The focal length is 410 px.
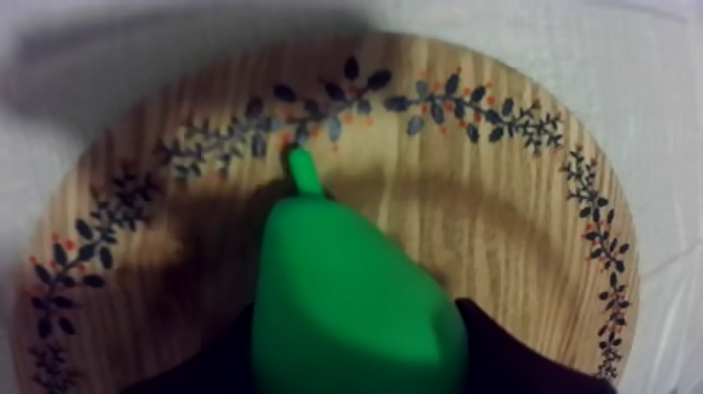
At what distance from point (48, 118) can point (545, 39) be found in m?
0.207

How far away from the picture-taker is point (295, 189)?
0.135m

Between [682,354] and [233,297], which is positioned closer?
[233,297]

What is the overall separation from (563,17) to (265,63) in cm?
14.3

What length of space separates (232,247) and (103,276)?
0.050 metres

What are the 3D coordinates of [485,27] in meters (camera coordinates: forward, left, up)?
(0.151, -0.056, 0.072)

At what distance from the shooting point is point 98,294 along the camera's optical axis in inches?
4.79

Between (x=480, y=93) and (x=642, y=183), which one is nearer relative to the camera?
(x=480, y=93)

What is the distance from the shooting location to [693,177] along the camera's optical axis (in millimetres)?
213

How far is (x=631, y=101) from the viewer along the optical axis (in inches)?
7.14

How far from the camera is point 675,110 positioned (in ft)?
0.645

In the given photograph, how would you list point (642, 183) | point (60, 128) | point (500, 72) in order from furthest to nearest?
point (642, 183) → point (500, 72) → point (60, 128)

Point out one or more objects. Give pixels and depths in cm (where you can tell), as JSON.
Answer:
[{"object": "wooden board", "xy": [503, 231], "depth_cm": 16.1}, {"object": "pear", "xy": [345, 308]}]

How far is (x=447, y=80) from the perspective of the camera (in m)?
0.138

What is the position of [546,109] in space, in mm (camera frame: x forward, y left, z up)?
(150, -80, 38)

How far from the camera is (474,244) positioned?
16.0 cm

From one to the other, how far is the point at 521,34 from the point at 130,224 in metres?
0.173

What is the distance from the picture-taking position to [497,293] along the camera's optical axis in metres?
0.168
